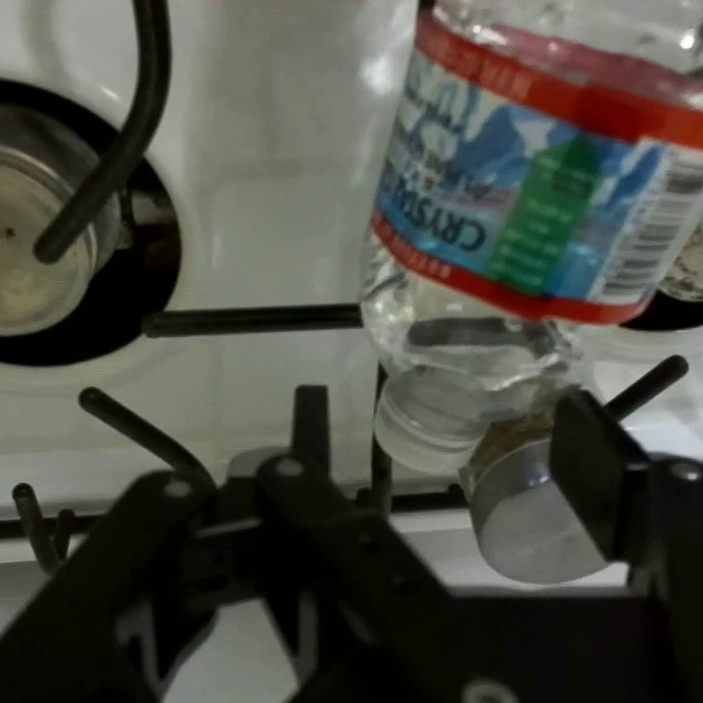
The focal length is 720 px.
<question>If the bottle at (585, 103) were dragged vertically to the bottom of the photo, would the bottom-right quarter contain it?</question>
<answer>yes</answer>
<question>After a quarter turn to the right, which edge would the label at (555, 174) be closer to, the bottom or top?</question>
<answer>bottom</answer>
